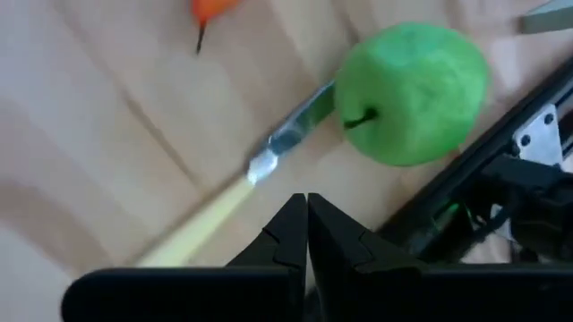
teleop here, will the green apple at (414, 92) fit between the pads at 20 cm open?
=> Yep.
